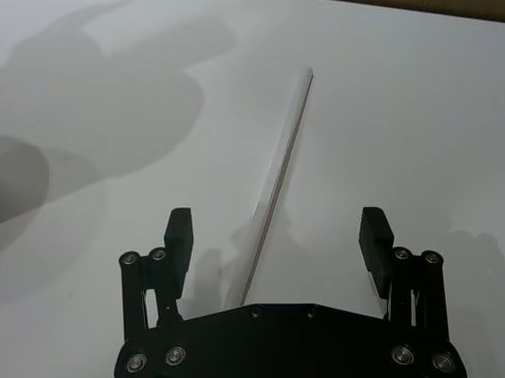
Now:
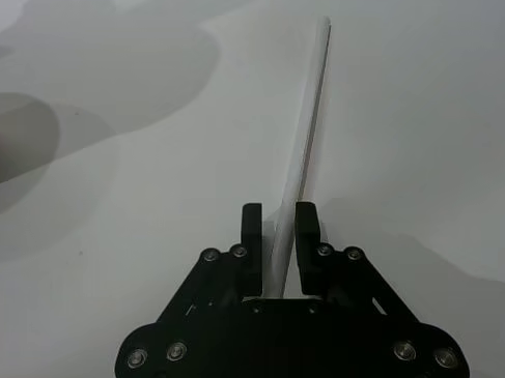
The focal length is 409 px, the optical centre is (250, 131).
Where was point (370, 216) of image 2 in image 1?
[344, 256]
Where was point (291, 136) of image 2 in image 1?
[271, 179]
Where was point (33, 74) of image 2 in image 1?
[22, 117]
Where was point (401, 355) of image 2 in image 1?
on the gripper
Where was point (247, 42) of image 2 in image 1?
[228, 89]
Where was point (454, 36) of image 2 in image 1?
[417, 85]
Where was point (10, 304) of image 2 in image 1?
[1, 350]
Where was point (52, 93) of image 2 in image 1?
[41, 137]
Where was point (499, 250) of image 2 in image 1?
[459, 285]
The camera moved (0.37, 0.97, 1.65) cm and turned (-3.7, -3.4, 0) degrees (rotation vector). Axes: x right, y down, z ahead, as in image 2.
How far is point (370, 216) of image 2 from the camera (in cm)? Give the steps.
In image 1: (344, 256)
Lens distortion: small
Without the rotation = (344, 256) rotated by (3.7, 3.4, 0) degrees = (368, 229)
Shift in y = 229 - 216 = 13 px
Pixels from centre = 229 - 131 = 98 px
Depth = (focal length × move down - pixels from centre × move ahead) / shift = (409 × 0.97 - 98 × 1.65) / 13 = (396.73 - 161.7) / 13 = 235.03 / 13 = 18.1 cm
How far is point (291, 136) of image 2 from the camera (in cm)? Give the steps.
In image 1: (271, 179)
Lens distortion: small
Without the rotation = (271, 179) rotated by (3.7, 3.4, 0) degrees = (295, 153)
Shift in y = 153 - 136 = 17 px
Pixels from centre = 153 - 131 = 22 px
Depth = (focal length × move down - pixels from centre × move ahead) / shift = (409 × 0.97 - 22 × 1.65) / 17 = (396.73 - 36.3) / 17 = 360.43 / 17 = 21.2 cm
